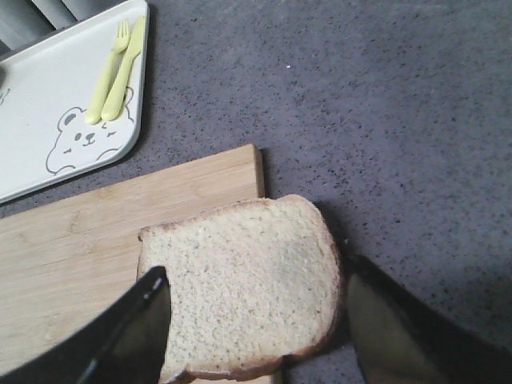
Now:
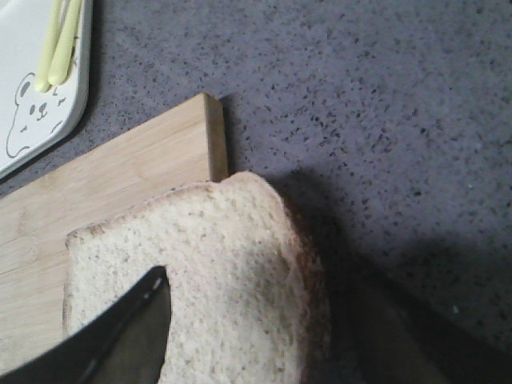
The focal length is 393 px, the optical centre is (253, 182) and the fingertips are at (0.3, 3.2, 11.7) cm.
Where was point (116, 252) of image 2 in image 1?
[187, 242]
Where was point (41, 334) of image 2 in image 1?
[95, 309]
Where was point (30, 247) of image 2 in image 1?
[84, 243]
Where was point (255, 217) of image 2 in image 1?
[301, 222]
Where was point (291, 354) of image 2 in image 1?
[326, 301]
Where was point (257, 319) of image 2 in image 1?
[302, 282]
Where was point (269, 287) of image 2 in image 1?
[311, 264]
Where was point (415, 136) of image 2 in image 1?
[397, 188]
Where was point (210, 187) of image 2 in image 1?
[268, 202]
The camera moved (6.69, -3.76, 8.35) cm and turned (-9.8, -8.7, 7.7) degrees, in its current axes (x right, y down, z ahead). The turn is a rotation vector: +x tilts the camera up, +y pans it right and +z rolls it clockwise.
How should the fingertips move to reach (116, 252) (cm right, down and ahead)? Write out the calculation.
Match in image 1: (187, 242)
Lens distortion: small
With the camera's turn undone = (187, 242) rotated by (9.8, 8.7, -7.7) degrees = (252, 178)
Parallax in x = 252 - 116 = 136 px
Pixels from centre = 252 - 253 = -1 px
Depth = (focal length * move right - pixels from centre * move ahead) / parallax = (393 * 6.69 - (-1) * 8.35) / 136 = (2629.17 - (-8.35)) / 136 = 2637.52 / 136 = 19.4 cm
Right of the camera = (x - centre x) * depth / focal length = (116 - 253) * 19.4 / 393 = -6.8 cm
Down from the camera = (y - centre y) * depth / focal length = (252 - 182) * 19.4 / 393 = 3.5 cm
Offset = (right, down, depth) - fingertips = (-6.8, 3.5, 19.4) - (0.3, 3.2, 11.7) = (-7.1, 0.3, 7.7) cm
If I closed now, would that point be between the fingertips? no
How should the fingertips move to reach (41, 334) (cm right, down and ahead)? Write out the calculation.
Match in image 1: (95, 309)
Lens distortion: small
With the camera's turn undone = (95, 309) rotated by (9.8, 8.7, -7.7) degrees = (178, 249)
Parallax in x = 178 - 41 = 137 px
Pixels from centre = 178 - 253 = -75 px
Depth = (focal length * move right - pixels from centre * move ahead) / parallax = (393 * 6.69 - (-75) * 8.35) / 137 = (2629.17 - (-626.25)) / 137 = 3255.42 / 137 = 23.8 cm
Right of the camera ≈ -12.7 cm
Down from the camera ≈ 9.1 cm
Offset = (right, down, depth) - fingertips = (-12.7, 9.1, 23.8) - (0.3, 3.2, 11.7) = (-13.0, 5.9, 12.1) cm
If I closed now, would that point be between the fingertips? no
